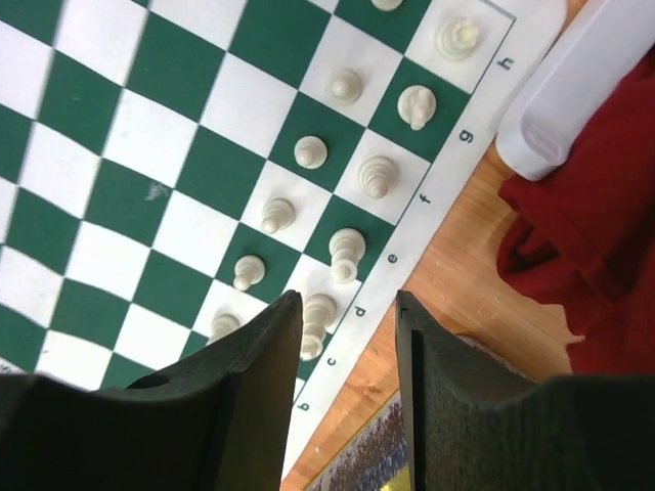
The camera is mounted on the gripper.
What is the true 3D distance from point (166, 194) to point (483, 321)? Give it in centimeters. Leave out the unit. 18.6
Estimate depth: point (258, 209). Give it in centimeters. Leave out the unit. 23.3
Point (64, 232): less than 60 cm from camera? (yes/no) yes
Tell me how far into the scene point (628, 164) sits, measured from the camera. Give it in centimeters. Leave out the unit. 16.2
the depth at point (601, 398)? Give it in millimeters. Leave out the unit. 31
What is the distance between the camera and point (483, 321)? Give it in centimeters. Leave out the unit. 24.5
